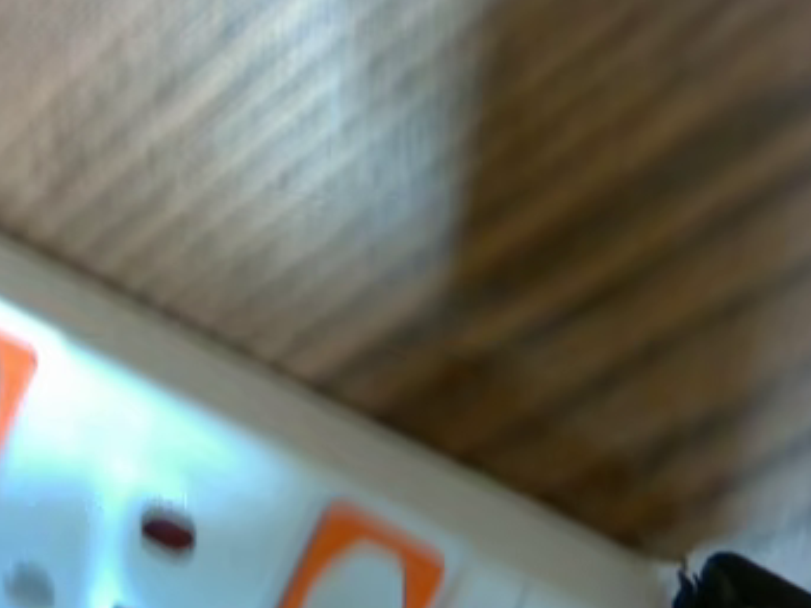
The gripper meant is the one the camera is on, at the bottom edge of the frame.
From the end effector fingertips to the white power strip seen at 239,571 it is 1.2 centimeters.
